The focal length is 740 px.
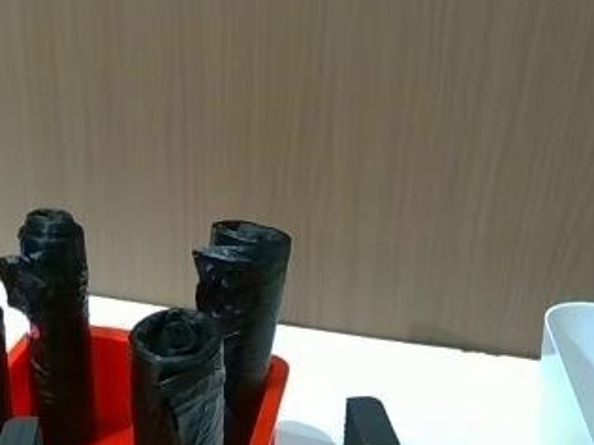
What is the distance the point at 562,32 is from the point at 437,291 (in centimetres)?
21.6

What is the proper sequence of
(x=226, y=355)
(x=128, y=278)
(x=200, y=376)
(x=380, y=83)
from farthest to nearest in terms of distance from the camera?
(x=128, y=278), (x=380, y=83), (x=226, y=355), (x=200, y=376)

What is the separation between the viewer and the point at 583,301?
0.601 metres

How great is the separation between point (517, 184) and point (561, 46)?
10.3 cm

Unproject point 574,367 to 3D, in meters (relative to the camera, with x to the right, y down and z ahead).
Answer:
(0.165, 0.087, 0.481)

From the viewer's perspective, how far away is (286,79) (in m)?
0.572

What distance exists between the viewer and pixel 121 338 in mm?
482

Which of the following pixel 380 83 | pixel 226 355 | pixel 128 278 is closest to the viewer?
pixel 226 355

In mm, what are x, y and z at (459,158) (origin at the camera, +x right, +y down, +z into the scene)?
(118, -48, 574)

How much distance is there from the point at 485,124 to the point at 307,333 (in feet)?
0.735

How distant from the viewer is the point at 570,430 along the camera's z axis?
0.381 meters

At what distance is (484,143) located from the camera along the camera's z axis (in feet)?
1.861

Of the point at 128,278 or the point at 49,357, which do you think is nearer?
the point at 49,357

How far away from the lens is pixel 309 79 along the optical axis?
56.9 centimetres

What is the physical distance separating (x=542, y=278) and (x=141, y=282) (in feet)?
1.085

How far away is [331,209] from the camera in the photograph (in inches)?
23.90

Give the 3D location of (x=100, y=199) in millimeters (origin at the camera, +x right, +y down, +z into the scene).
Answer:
(-173, -20, 637)

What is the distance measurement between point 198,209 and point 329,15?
19.3 centimetres

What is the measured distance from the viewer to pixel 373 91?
565 millimetres

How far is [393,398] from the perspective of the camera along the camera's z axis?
56.5 centimetres

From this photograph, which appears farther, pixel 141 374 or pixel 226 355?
pixel 226 355

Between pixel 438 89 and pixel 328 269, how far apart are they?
17.2 centimetres

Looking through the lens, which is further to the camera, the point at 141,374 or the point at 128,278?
the point at 128,278
